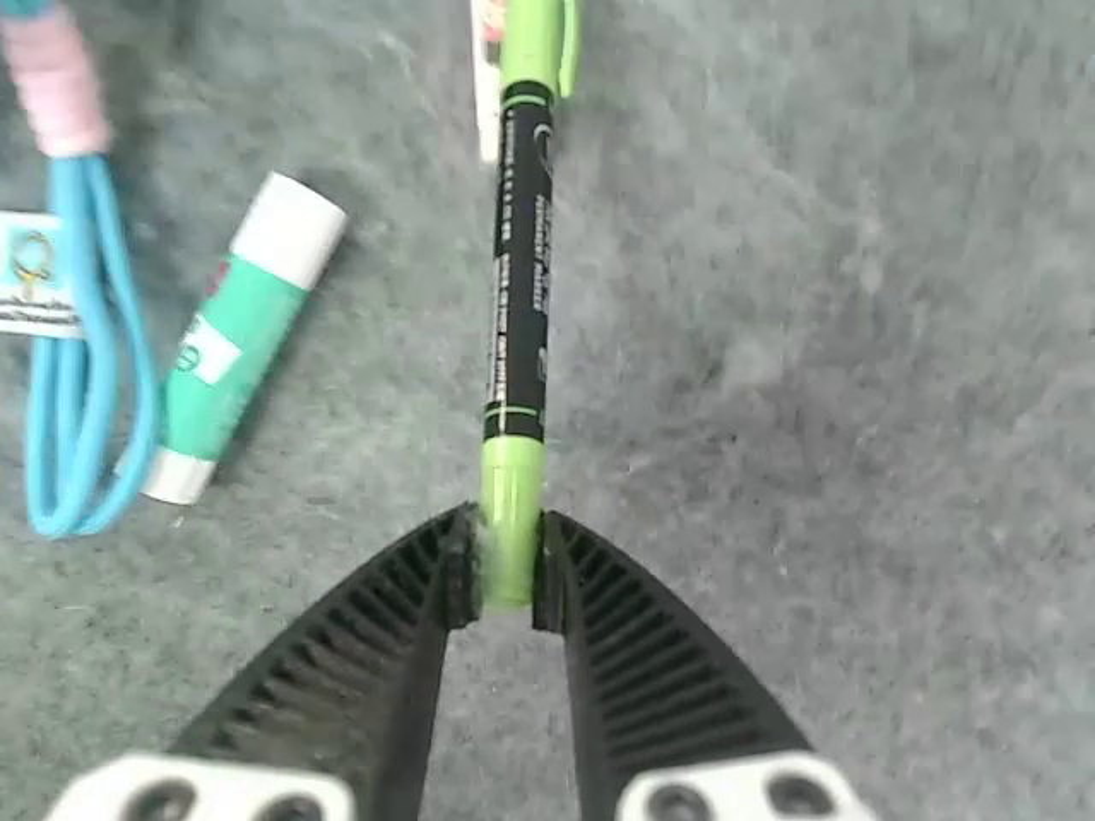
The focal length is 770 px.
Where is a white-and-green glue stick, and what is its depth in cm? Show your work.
Pixel: (291, 231)
Opposite edges: (148, 495), (312, 191)
Apparent size = sqrt((312 - 148)**2 + (495 - 191)**2) = 345 px
Real size ~ 8.6 cm
Distance from the camera = focal length * real size / apparent size = 770 * 8.6 / 345 = 19.2 cm
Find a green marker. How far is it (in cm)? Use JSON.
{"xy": [541, 41], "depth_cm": 15.0}
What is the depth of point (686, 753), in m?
0.083
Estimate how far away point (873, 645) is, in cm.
22.4
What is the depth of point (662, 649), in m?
0.100
